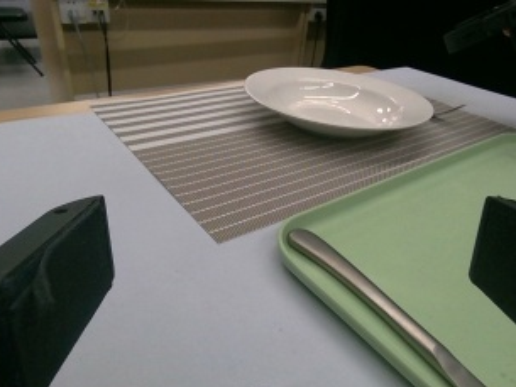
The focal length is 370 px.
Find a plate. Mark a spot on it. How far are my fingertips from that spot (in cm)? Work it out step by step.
Where the fingertips would meet: pixel (284, 209), depth ≈ 11.2 cm
Plate: pixel (337, 103), depth ≈ 47.8 cm
Forward = object depth - fingertip depth = 47.8 - 11.2 = 36.6 cm
Right of the fingertips ≈ 10.2 cm
Down from the fingertips ≈ -13.1 cm
Straight-line distance = √(forward² + right² + down²) = √(36.6² + 10.2² + (-13.1)²) = 40.2 cm
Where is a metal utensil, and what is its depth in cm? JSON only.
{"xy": [303, 239], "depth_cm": 23.5}
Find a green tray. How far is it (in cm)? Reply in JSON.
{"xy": [400, 227], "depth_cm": 26.7}
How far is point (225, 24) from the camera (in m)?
1.716
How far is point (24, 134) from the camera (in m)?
0.350
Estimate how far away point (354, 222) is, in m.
0.268
